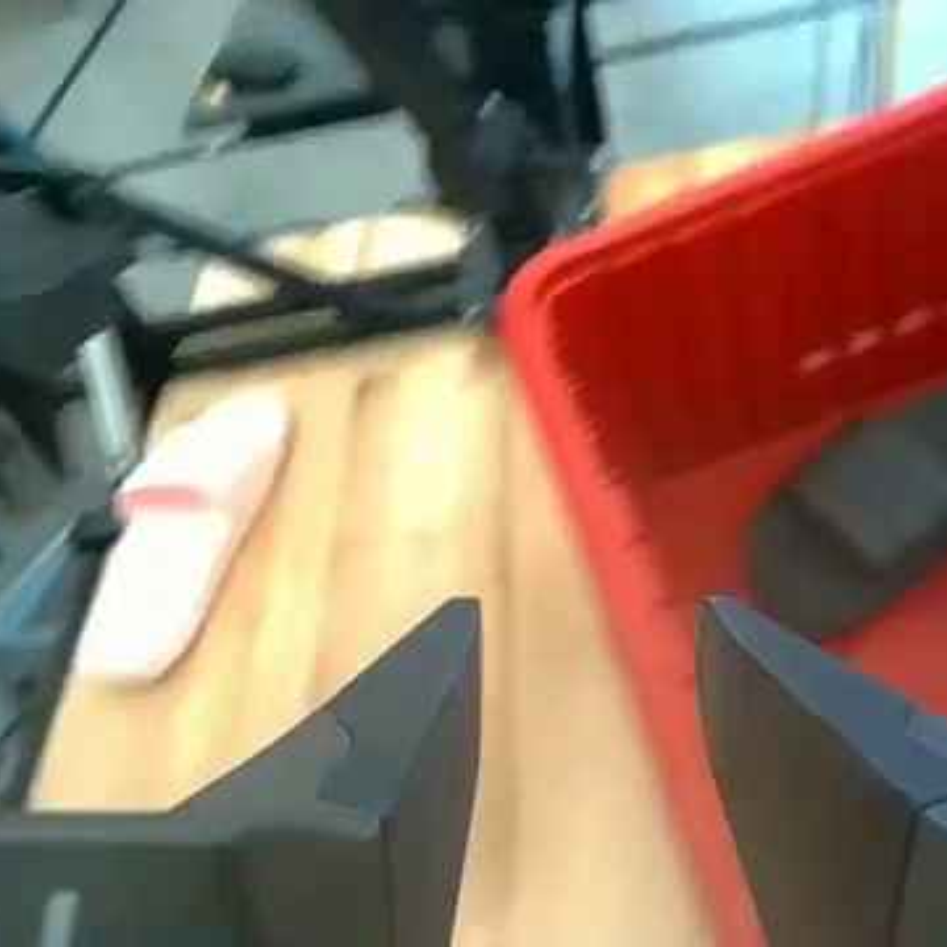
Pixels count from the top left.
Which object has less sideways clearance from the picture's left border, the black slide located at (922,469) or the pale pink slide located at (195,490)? the pale pink slide
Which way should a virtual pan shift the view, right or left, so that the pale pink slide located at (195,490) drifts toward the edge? right
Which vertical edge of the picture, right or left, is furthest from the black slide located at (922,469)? left
